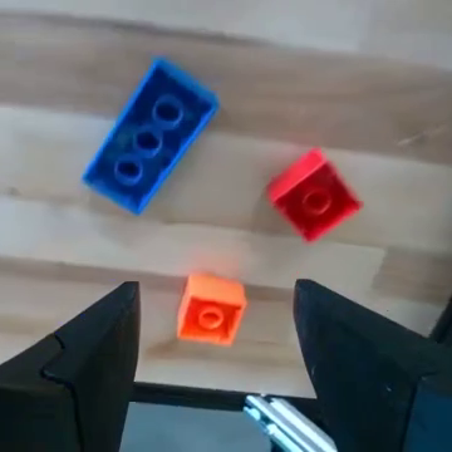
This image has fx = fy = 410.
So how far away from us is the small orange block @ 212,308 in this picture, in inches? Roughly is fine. 9 inches
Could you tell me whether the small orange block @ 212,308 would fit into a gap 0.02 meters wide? no
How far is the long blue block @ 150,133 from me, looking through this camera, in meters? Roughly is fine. 0.18 meters
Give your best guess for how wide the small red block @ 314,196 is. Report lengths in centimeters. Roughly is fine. 3 centimeters
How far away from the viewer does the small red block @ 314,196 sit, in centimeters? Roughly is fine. 19 centimeters
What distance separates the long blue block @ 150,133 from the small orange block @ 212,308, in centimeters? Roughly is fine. 10 centimeters
